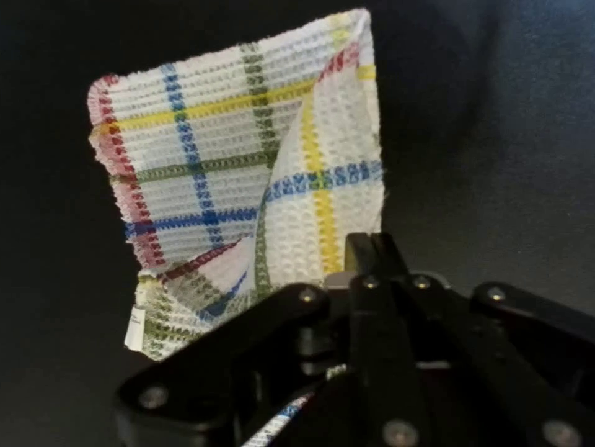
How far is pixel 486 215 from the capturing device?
0.695 feet

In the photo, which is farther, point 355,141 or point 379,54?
point 379,54

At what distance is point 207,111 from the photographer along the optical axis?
21.8cm

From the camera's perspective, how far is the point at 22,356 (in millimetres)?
331

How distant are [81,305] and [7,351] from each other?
90 millimetres

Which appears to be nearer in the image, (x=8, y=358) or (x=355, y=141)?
(x=355, y=141)

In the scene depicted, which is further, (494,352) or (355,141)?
(355,141)

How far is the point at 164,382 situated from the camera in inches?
3.50

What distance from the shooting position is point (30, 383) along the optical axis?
341 mm

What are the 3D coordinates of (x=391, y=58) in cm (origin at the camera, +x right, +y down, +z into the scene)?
(4.0, -7.1, 19.7)

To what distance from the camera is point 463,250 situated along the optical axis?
0.725ft

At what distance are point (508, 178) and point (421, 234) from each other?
0.152 ft

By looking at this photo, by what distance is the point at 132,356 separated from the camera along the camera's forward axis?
0.998 feet

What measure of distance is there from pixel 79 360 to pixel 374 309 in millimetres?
281

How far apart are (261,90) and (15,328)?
0.839 feet

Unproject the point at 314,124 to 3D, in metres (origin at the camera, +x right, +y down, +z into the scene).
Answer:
(0.006, -0.038, 0.174)

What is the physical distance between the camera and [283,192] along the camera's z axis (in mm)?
181

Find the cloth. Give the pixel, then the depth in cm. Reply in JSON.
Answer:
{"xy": [220, 143], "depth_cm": 22.2}
